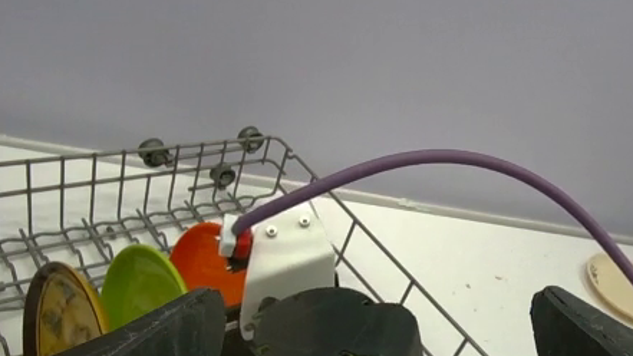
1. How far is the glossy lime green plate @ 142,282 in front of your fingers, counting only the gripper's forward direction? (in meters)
about 0.171 meters
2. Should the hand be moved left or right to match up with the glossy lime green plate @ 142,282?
left
